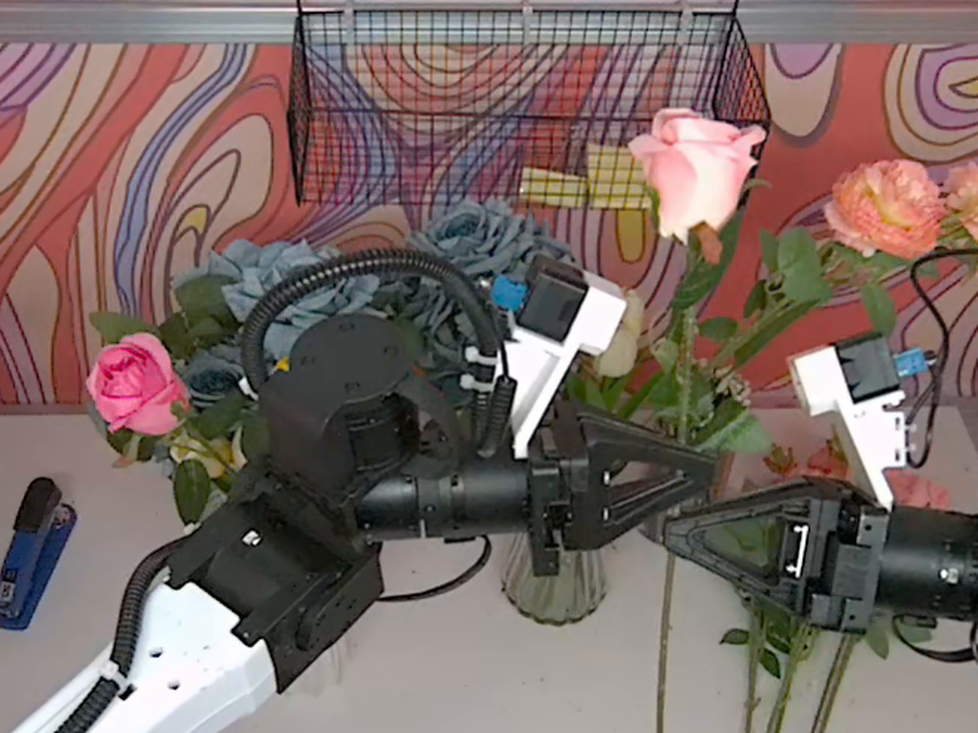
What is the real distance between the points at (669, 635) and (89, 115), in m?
0.731
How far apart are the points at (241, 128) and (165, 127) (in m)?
0.071
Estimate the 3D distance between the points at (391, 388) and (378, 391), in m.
0.007
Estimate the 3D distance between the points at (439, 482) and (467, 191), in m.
0.610
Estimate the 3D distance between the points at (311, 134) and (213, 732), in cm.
59.6
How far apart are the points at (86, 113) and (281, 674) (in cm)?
70.0
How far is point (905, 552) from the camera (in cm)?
54.6
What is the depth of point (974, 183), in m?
0.700
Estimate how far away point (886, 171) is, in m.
0.696
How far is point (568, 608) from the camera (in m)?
1.024
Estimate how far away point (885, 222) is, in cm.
67.9
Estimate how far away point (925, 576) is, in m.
0.545
